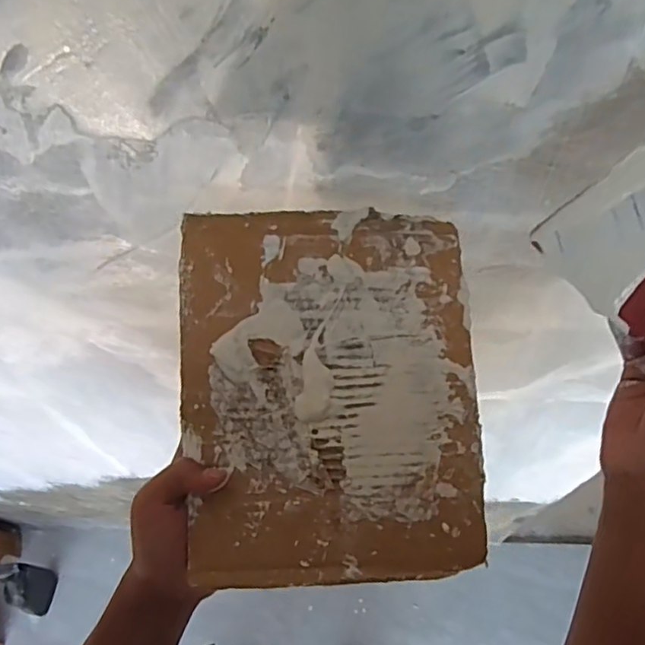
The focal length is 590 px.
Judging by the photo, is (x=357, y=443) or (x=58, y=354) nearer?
(x=357, y=443)

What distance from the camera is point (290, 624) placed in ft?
4.299

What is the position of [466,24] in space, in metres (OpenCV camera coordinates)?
(0.076, -0.154, 0.345)

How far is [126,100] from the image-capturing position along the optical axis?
390 mm

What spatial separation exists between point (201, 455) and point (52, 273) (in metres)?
0.265

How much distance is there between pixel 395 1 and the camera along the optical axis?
1.100 ft

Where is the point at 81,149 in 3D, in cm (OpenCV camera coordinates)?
(-16.3, -11.1, 42.0)

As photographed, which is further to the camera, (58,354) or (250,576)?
(58,354)

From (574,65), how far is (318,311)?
0.202m

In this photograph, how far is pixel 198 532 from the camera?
1.167 feet

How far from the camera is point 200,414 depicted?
1.224ft

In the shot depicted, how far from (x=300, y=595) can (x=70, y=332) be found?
0.984 metres

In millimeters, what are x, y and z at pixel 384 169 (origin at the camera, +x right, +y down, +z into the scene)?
(42, -99, 427)

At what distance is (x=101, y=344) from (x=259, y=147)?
1.082 ft

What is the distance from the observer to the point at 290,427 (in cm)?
36.9

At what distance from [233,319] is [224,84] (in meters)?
0.140

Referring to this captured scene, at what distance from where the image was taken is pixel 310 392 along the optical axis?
0.371 m

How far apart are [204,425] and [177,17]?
0.754 feet

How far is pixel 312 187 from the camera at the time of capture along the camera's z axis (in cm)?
44.5

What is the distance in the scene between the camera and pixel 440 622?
4.310 feet
